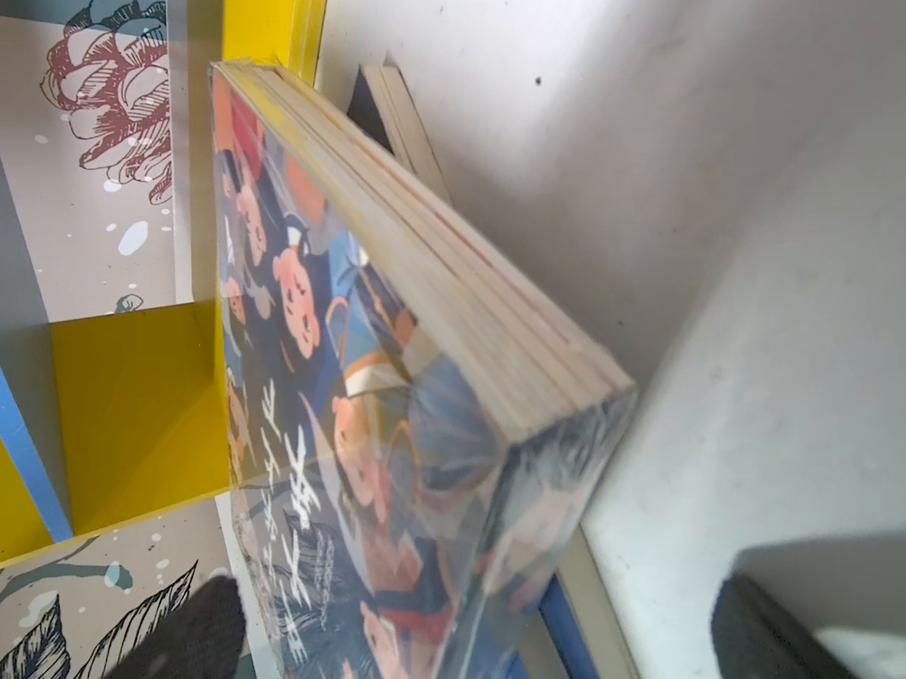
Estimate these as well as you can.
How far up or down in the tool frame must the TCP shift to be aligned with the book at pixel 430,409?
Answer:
1.4 inches up
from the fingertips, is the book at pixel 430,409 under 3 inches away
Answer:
yes
